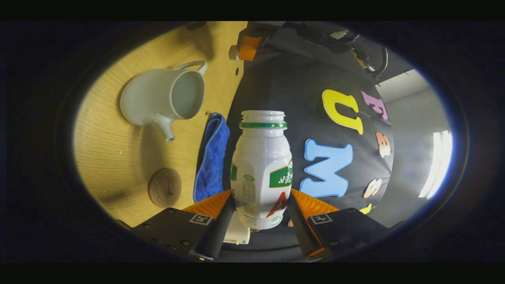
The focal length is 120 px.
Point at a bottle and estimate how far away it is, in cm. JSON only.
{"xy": [262, 163], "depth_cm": 9.2}
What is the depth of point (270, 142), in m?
0.093
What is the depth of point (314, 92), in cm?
46.5
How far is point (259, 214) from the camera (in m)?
0.108
